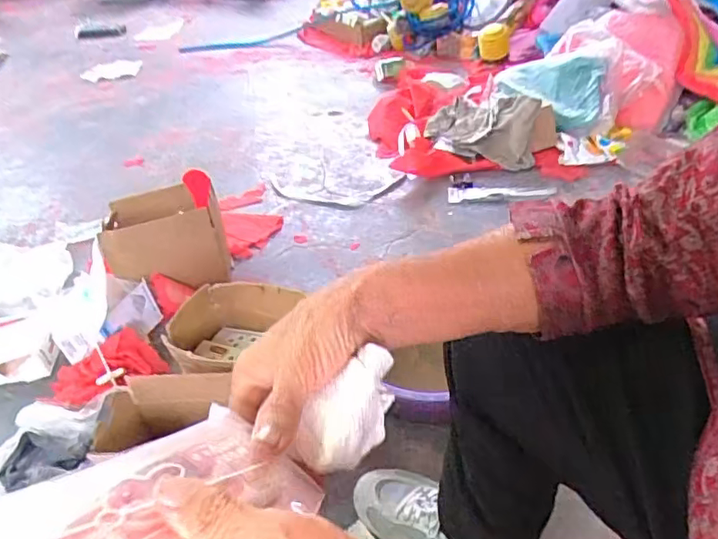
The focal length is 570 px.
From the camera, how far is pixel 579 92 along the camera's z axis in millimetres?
1499

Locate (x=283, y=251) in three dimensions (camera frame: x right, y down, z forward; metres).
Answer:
(-0.160, -0.039, 1.211)

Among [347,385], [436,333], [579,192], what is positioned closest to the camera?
[347,385]

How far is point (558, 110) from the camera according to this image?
4.700 ft

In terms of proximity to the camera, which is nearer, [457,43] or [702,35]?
[702,35]

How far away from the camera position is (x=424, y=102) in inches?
62.93

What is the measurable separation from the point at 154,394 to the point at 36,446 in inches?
9.80

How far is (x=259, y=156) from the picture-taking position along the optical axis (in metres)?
1.490

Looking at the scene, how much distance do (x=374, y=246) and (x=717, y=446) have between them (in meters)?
0.965

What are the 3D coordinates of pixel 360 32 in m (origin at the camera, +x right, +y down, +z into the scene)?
(0.007, -0.835, 2.005)

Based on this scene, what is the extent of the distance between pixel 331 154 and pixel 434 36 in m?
0.813

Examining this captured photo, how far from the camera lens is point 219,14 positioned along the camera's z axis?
2511 mm

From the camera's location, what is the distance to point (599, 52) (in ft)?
5.186

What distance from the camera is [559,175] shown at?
1.367 m

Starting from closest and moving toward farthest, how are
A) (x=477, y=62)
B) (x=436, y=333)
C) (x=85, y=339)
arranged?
1. (x=436, y=333)
2. (x=85, y=339)
3. (x=477, y=62)

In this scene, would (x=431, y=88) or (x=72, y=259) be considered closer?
(x=72, y=259)

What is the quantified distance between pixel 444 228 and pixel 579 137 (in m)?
0.469

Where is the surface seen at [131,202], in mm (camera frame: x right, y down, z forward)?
(-409, -120, 1021)

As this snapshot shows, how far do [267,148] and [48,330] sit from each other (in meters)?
0.755

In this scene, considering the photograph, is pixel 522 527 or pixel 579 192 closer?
pixel 522 527

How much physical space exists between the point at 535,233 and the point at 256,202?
1.054 metres

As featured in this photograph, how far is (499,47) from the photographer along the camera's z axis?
6.595 ft

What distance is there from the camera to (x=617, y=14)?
165.2 centimetres
